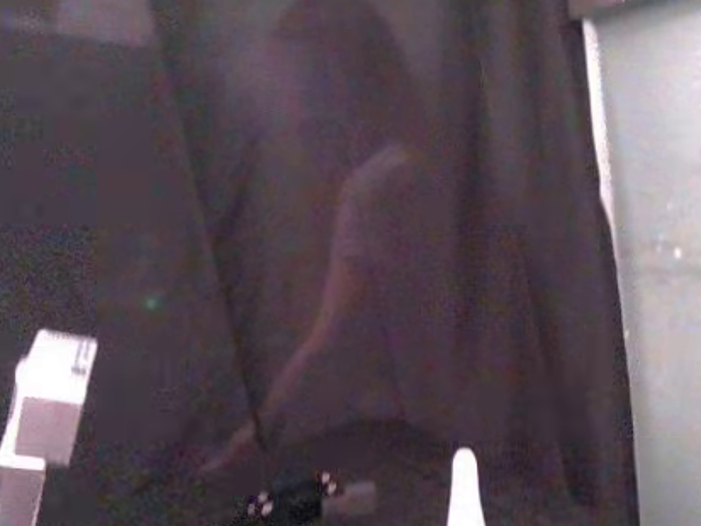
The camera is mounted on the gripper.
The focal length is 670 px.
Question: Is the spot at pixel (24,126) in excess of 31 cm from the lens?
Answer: Yep.

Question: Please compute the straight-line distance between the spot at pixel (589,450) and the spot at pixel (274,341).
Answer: 44.8 cm.

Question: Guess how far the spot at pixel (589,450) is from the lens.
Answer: 86.8 cm.

